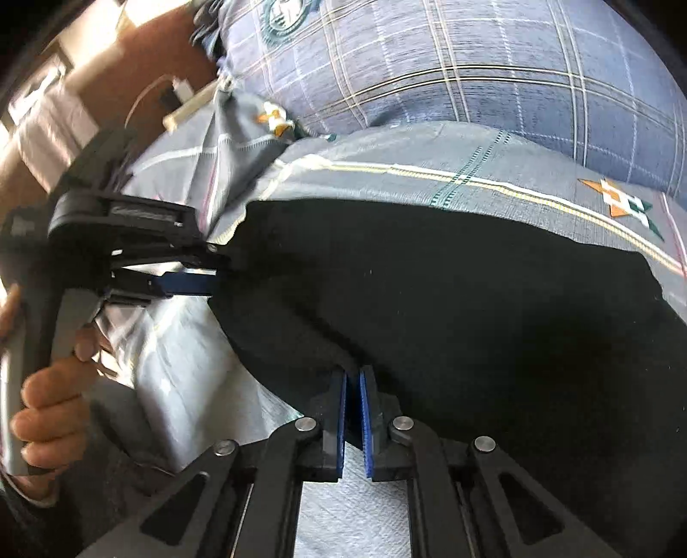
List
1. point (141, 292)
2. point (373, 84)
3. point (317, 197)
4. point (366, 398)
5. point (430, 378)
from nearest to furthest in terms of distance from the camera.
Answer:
1. point (366, 398)
2. point (430, 378)
3. point (141, 292)
4. point (317, 197)
5. point (373, 84)

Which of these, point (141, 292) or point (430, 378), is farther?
point (141, 292)

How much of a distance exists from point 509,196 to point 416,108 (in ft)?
0.669

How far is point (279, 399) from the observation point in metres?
0.149

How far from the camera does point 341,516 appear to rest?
0.103 meters

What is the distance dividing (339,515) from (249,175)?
0.408m

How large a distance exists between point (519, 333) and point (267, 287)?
0.160m

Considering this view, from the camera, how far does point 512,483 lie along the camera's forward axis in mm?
47

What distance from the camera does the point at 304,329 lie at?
150 mm

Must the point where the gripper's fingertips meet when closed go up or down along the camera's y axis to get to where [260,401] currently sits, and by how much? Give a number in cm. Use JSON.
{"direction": "down", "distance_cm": 2.8}

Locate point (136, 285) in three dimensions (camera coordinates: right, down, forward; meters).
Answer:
(-0.149, -0.011, 0.144)

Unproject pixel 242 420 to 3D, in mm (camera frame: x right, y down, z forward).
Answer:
(-68, 79, 152)

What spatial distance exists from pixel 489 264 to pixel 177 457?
0.267 m

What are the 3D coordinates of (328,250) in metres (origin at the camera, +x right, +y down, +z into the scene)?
(-0.012, -0.036, 0.182)

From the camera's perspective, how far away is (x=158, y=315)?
0.260 metres

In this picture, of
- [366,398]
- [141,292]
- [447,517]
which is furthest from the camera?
[141,292]

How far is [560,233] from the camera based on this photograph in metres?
0.132

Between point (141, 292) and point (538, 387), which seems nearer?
point (538, 387)

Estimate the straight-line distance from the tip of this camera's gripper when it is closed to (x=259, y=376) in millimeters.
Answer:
62

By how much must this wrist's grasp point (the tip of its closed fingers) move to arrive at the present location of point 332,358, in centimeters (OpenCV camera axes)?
(-0.7, -0.8, 0.1)

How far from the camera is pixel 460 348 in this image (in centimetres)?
11.7

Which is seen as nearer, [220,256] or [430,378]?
[430,378]

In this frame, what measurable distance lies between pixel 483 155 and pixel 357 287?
198 mm

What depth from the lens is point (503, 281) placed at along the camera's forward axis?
0.124 metres

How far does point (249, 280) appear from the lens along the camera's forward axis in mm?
192

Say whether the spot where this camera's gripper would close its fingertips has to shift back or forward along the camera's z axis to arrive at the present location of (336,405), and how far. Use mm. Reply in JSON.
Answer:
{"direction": "back", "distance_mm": 42}

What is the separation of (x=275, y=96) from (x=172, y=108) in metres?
0.254
